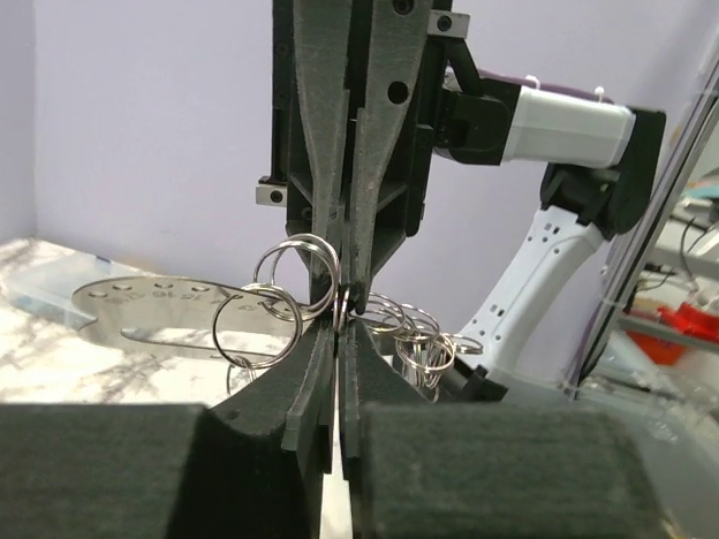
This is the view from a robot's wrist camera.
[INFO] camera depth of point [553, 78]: 66.2 centimeters
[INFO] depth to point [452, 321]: 82.2 centimeters
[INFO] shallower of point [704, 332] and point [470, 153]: point [470, 153]
